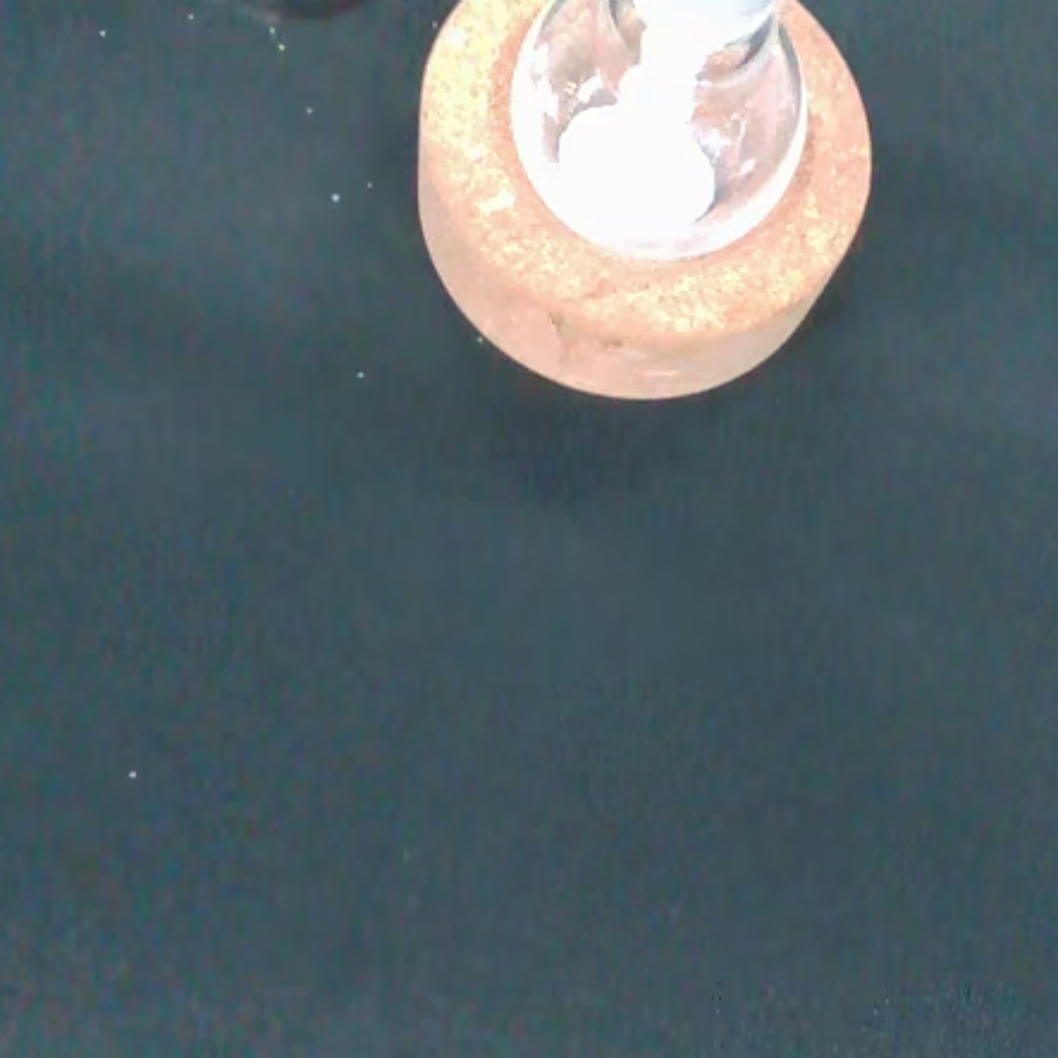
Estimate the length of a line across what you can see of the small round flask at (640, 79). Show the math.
True size ≈ 4.8 cm
Edge pixels: (518, 71), (804, 90)
Apparent size = √((804 − 518)² + (90 − 71)²) = 287 px
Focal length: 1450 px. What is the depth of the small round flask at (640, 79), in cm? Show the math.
Depth = focal length × true size ÷ apparent size = 1450 × 4.8 ÷ 287 = 24.3 cm
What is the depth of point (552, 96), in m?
0.24
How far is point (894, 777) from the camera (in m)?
0.26
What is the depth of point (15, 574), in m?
0.23
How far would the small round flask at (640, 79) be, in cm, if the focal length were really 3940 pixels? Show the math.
Depth = focal length × true size ÷ apparent size = 3940 × 4.8 ÷ 287 = 65.9 cm
